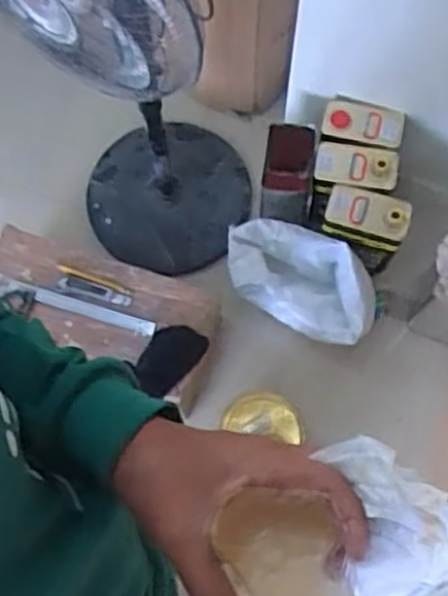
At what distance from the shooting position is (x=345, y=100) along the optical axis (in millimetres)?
1713

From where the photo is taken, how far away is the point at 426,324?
1748 mm

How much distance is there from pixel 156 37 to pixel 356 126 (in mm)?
793

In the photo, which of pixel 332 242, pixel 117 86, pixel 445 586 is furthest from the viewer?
pixel 332 242

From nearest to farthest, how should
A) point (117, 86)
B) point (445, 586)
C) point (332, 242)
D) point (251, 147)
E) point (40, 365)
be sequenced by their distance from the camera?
point (445, 586), point (40, 365), point (117, 86), point (332, 242), point (251, 147)

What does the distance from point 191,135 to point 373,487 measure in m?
1.665

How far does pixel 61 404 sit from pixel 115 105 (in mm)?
1526

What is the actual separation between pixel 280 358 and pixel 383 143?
0.571 m

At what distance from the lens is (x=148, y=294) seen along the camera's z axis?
1596mm

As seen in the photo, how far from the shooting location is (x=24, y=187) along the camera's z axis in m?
2.050

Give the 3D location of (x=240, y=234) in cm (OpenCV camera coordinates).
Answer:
(3.6, -14.1, 172.0)

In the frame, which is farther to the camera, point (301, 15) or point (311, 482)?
point (301, 15)

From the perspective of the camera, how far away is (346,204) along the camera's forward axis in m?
1.625

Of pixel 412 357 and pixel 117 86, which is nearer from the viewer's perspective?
pixel 117 86

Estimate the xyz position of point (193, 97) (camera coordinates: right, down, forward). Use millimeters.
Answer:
(-80, -520, 2003)

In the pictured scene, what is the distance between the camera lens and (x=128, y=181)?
6.323 feet

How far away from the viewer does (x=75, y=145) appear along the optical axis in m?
1.988

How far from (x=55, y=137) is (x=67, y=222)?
0.731 ft

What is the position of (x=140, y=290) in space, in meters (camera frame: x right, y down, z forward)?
(-0.171, -0.015, 1.596)

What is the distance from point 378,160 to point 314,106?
22.2 centimetres

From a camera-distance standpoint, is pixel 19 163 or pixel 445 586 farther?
pixel 19 163

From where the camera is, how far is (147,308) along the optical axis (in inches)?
62.61

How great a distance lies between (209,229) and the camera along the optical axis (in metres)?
1.887
